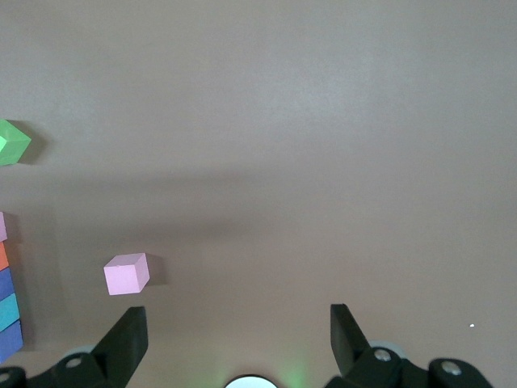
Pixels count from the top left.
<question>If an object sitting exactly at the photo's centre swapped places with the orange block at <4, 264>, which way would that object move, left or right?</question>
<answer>left</answer>
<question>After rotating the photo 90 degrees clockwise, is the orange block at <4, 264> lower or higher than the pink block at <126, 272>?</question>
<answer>higher</answer>
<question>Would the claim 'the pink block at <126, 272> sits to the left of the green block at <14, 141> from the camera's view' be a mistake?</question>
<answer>yes</answer>
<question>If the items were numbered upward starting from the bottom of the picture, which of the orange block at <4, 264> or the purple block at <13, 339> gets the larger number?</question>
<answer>the orange block</answer>
